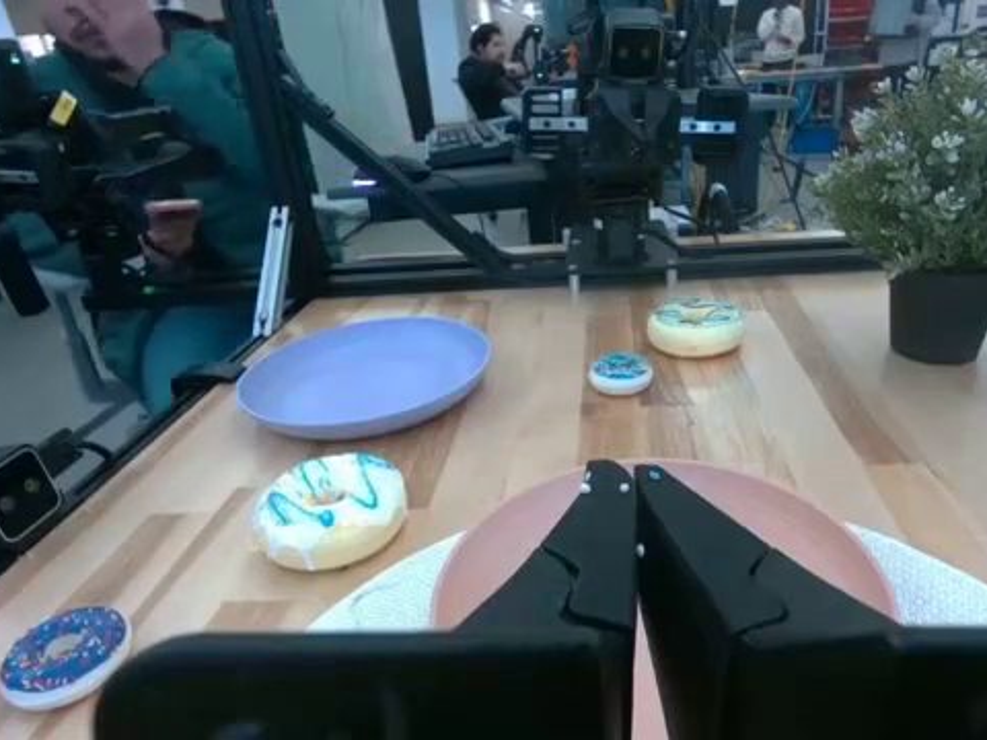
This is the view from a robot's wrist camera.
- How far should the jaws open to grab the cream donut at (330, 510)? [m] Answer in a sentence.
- Edge to edge, the cream donut at (330, 510) spans 0.078 meters.
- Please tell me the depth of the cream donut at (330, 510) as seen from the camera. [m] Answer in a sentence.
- In this image, the depth of the cream donut at (330, 510) is roughly 0.351 meters.
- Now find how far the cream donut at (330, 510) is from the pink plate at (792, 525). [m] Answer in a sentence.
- The cream donut at (330, 510) lies at a distance from the pink plate at (792, 525) of about 0.237 meters.
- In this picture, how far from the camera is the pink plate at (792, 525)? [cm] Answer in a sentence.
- The pink plate at (792, 525) has a depth from the camera of 33.0 centimeters.
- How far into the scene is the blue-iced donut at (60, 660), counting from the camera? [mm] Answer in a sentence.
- The blue-iced donut at (60, 660) appears at a camera distance of 288 millimeters.
